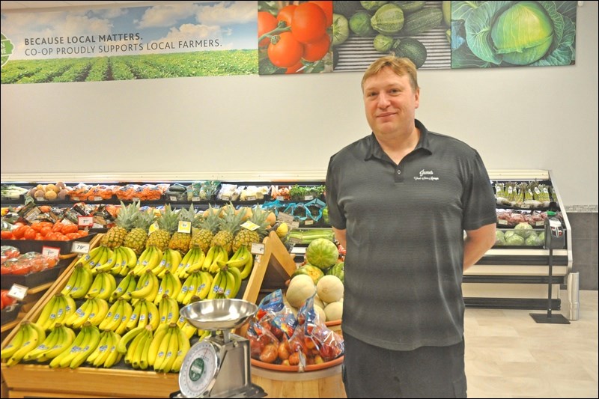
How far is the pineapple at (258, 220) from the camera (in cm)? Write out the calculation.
Edge pixels: (263, 208), (234, 251)
Physical span ≈ 30.7 cm
Apparent span = √((263 − 234)² + (251 − 208)²) = 52 px
Focal length ≈ 470 px
Depth = focal length × physical span / apparent span = 470 × 30.7 / 52 = 277.5 cm
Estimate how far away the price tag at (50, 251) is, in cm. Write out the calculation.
Edge pixels: (41, 251), (59, 253)
Physical span ≈ 10.1 cm
Apparent span = √((59 − 41)² + (253 − 251)²) = 18 px
Depth = focal length × physical span / apparent span = 470 × 10.1 / 18 = 263.7 cm
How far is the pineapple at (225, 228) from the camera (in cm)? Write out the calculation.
Edge pixels: (242, 208), (225, 251)
Physical span ≈ 28.3 cm
Apparent span = √((242 − 225)² + (251 − 208)²) = 46 px
Depth = focal length × physical span / apparent span = 470 × 28.3 / 46 = 289.2 cm
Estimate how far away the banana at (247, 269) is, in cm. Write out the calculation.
Edge pixels: (254, 257), (241, 279)
Physical span ≈ 14.0 cm
Apparent span = √((254 − 241)² + (279 − 257)²) = 26 px
Depth = focal length × physical span / apparent span = 470 × 14.0 / 26 = 253.1 cm
